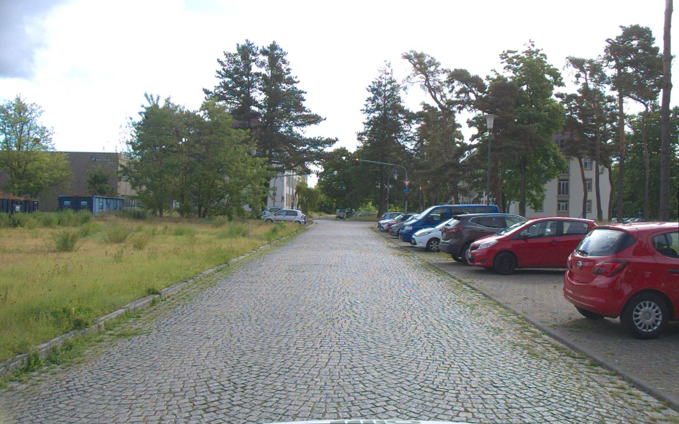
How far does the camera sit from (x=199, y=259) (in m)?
15.8

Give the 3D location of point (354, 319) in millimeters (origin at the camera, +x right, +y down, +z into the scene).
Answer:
(140, 1518, 8188)

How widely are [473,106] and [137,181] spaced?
2874 cm

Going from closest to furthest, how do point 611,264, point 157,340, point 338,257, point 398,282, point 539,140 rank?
point 157,340 → point 611,264 → point 398,282 → point 338,257 → point 539,140

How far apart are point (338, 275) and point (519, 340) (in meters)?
7.13

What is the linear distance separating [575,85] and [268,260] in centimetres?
6882

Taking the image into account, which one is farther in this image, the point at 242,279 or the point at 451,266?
the point at 451,266

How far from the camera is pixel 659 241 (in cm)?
858

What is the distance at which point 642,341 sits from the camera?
24.7 ft

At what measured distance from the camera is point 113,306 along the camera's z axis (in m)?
8.41

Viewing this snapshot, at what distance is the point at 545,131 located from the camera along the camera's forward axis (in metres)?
60.7

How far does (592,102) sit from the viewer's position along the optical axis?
2924 inches

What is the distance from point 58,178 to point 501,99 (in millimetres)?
57594

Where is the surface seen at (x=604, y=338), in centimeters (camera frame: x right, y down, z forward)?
(350, 168, 772)

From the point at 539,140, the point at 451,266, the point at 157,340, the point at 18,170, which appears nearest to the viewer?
the point at 157,340

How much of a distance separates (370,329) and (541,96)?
58.6 m

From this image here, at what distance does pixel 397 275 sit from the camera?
1458cm

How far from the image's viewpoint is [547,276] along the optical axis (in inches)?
636

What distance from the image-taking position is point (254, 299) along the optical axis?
33.6 feet

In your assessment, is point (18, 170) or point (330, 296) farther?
point (18, 170)

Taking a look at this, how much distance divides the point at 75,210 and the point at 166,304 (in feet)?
114

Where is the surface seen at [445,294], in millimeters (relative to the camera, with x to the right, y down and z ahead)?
(1986, 1620, 11344)

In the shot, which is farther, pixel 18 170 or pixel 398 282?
pixel 18 170
